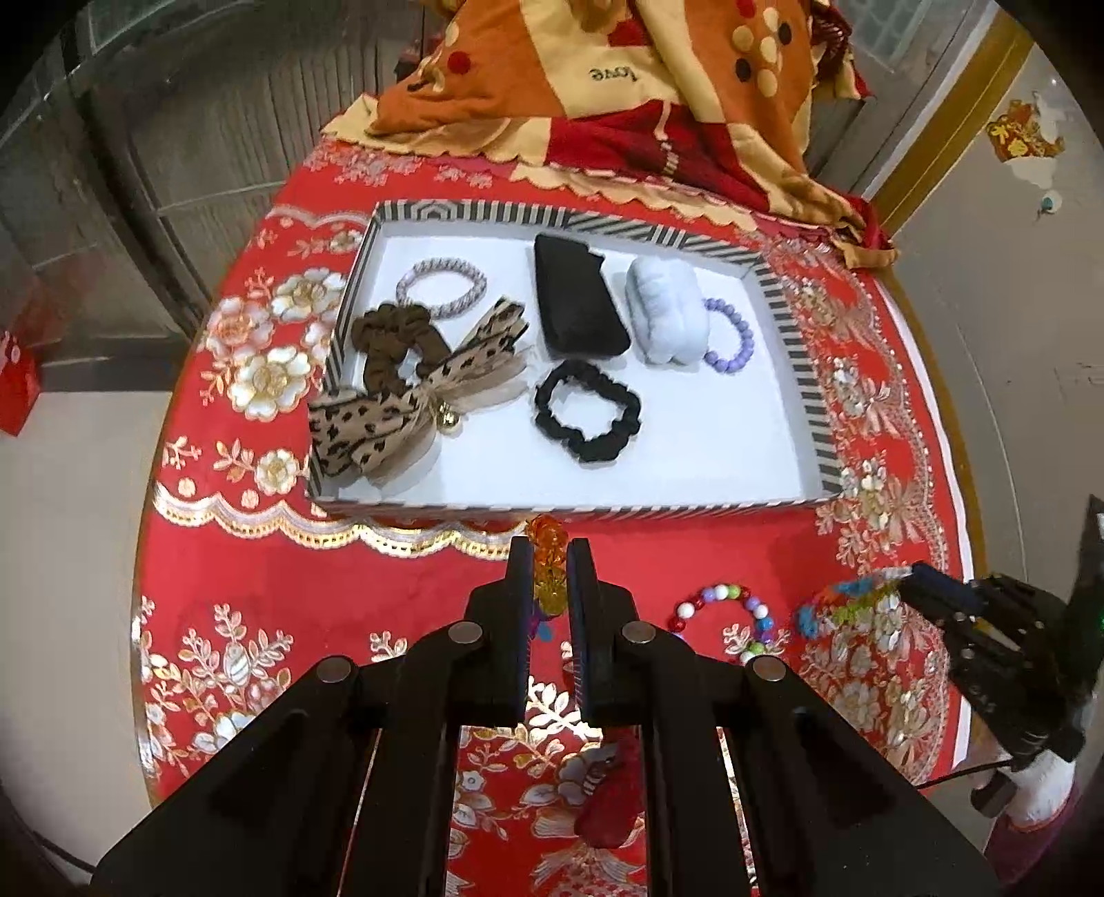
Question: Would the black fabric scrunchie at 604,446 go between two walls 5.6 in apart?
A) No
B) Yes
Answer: B

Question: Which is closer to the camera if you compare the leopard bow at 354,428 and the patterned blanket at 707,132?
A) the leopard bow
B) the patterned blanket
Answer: A

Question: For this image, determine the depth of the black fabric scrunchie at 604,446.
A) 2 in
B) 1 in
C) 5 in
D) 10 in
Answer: D

